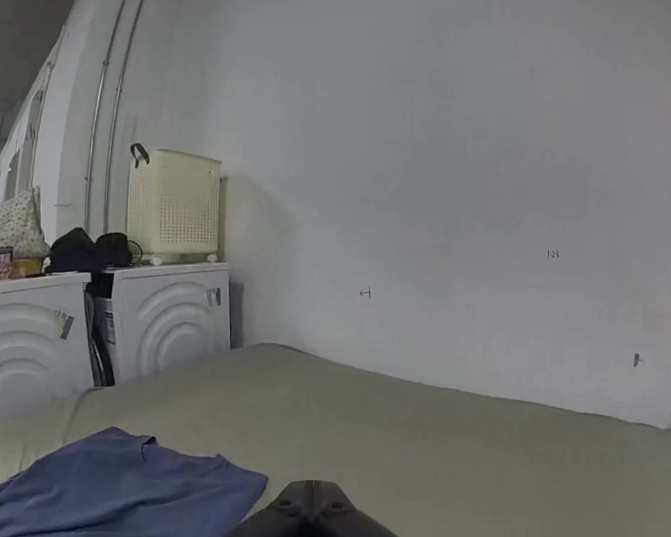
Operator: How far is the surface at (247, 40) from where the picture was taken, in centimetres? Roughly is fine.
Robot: 159 centimetres
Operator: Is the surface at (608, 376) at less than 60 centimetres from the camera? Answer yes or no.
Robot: No
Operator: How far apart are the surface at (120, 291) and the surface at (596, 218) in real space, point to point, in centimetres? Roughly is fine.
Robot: 153 centimetres
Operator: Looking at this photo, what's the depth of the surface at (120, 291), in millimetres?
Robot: 977 millimetres
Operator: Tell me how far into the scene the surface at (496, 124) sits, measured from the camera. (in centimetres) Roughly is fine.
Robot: 103 centimetres
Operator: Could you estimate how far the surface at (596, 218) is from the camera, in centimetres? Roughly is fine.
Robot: 87 centimetres
